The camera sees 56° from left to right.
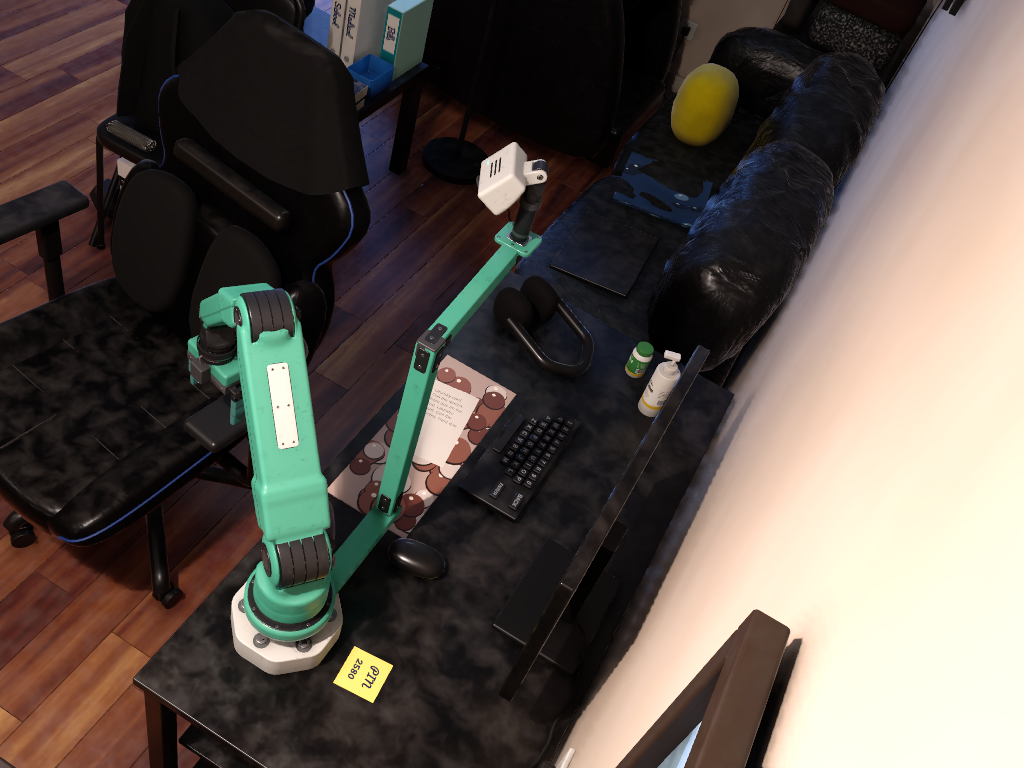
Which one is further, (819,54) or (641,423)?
(819,54)

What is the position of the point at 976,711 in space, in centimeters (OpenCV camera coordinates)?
(13.3, 9.4, 27.3)

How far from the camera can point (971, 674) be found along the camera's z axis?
11.37 inches

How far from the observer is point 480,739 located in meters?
1.49

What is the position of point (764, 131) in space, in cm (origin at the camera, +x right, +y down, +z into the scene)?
(80.5, -80.5, 304.3)

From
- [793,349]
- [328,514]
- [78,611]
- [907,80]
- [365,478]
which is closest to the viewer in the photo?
[328,514]

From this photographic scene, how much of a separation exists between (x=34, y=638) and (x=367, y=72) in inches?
79.36

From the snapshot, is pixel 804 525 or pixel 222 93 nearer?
pixel 804 525

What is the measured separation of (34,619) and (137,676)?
3.061ft

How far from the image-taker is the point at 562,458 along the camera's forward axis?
1.91 m

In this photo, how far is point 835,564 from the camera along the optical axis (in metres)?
0.52

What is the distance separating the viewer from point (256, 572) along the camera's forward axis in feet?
4.60

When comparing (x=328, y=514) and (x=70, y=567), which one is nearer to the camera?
(x=328, y=514)

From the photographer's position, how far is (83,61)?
3.61 m

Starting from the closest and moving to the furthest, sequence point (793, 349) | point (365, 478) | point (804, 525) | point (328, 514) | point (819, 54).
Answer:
1. point (804, 525)
2. point (328, 514)
3. point (793, 349)
4. point (365, 478)
5. point (819, 54)

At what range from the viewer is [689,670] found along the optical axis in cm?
77.9

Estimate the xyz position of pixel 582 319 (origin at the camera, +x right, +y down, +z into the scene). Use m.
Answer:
(0.163, -0.149, 2.202)

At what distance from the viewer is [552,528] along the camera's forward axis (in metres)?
1.79

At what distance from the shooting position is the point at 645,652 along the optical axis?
115.4 centimetres

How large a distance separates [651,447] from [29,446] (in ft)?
4.25

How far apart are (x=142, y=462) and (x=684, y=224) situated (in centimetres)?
180.9

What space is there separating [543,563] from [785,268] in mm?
1115

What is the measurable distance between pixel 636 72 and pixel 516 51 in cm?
73.6
